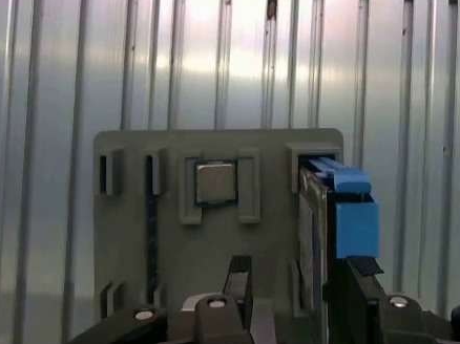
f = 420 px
Which direction, left or right as seen in the image, should the square chip located at [215, 181] be nudged to get it closer to the disk located at [349, 217]?
(A) left
(B) right
B
To increase the gap between the disk located at [349, 217] and the square chip located at [215, 181] by moving only the disk located at [349, 217], do I sweep it right or left in the image?
(A) right
(B) left
A
